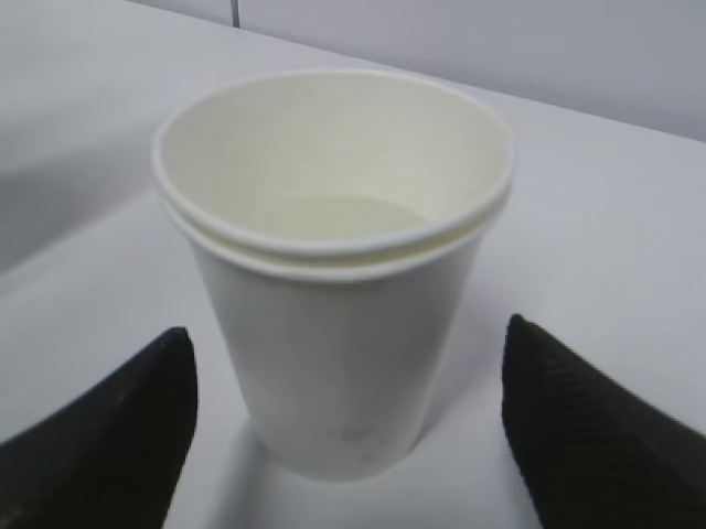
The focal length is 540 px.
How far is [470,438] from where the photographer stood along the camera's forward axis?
0.490ft

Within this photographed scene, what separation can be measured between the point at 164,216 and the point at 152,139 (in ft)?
0.260

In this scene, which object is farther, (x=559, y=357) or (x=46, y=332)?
(x=46, y=332)

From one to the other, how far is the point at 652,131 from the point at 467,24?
0.134 m

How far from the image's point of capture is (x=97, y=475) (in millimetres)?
74

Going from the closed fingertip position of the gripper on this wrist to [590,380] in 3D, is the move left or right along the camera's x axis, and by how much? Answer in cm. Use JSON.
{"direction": "right", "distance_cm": 4.1}

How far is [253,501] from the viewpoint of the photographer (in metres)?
0.135

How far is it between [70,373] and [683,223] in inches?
9.53

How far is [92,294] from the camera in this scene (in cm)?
19.5

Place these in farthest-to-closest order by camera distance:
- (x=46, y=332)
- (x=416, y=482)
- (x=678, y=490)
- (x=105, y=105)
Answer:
1. (x=105, y=105)
2. (x=46, y=332)
3. (x=416, y=482)
4. (x=678, y=490)

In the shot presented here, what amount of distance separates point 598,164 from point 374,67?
180 millimetres

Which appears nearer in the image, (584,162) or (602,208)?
(602,208)

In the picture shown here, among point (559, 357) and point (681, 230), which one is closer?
point (559, 357)

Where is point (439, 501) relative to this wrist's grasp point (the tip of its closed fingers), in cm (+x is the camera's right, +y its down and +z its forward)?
(2.2, 3.9, 1.4)

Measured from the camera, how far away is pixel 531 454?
0.351 feet

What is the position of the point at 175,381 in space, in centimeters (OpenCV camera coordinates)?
(-3.5, 2.6, 10.5)

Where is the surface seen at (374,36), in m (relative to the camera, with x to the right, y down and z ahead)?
(0.014, -0.152, 0.398)

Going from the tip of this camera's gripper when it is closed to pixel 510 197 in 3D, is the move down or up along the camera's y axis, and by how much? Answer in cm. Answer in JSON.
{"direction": "up", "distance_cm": 4.7}

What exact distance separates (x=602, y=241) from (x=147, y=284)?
180 mm

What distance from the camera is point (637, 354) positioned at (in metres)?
0.174

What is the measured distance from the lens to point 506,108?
332 millimetres

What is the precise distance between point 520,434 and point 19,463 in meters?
0.088

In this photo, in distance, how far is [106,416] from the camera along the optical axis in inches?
3.21

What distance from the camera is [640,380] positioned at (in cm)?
16.6

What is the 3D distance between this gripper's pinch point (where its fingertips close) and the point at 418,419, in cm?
3.8

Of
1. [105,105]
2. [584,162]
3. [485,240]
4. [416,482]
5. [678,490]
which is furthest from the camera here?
[105,105]

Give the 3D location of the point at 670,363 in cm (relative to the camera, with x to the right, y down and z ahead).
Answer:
(9.9, 3.7, 17.1)
